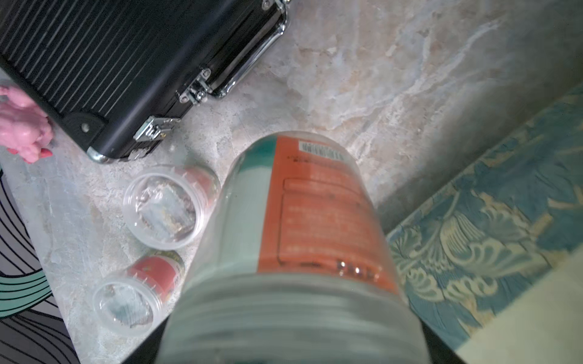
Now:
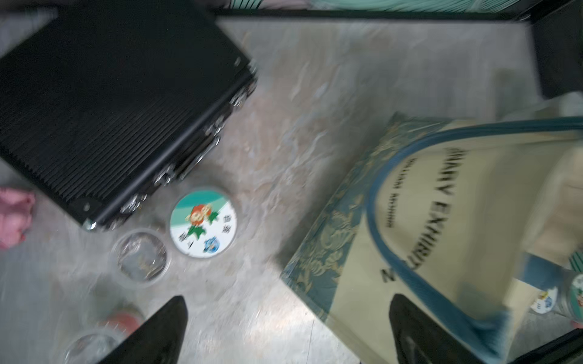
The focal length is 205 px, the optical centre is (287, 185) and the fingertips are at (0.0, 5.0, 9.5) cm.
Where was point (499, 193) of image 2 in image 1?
out of view
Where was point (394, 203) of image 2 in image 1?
out of view
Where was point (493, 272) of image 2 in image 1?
out of view
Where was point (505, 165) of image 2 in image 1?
out of view
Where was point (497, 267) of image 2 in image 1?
out of view
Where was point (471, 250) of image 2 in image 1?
out of view
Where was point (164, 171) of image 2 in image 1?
[193, 78]
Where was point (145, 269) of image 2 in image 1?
[171, 225]
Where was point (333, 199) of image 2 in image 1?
[477, 166]
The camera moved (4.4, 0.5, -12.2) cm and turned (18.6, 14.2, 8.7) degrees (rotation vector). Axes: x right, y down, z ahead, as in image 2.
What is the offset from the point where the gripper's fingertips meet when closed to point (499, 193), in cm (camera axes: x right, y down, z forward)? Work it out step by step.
Match in image 1: out of view, so can't triangulate
Depth: about 15.6 cm
Right of the camera = (x - centre x) * depth / focal length = (499 - 287) * 15.6 / 205 = 16.1 cm
Down from the camera = (y - centre y) * depth / focal length = (193 - 185) * 15.6 / 205 = 0.6 cm
From the fingertips = (right, down, depth) - fingertips = (16.1, 0.6, 15.6) - (0.0, 5.0, 9.5) = (16.1, -4.4, 6.1) cm
Between the fingers? no
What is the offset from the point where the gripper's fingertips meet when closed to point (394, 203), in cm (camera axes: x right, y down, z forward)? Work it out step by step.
Match in image 1: out of view, so can't triangulate
Depth: about 22.0 cm
Right of the camera = (x - centre x) * depth / focal length = (394 - 287) * 22.0 / 205 = 11.5 cm
Down from the camera = (y - centre y) * depth / focal length = (203 - 185) * 22.0 / 205 = 1.9 cm
From the fingertips = (right, down, depth) - fingertips = (11.5, 1.9, 22.0) - (0.0, 5.0, 9.5) = (11.5, -3.1, 12.5) cm
Between the fingers? no
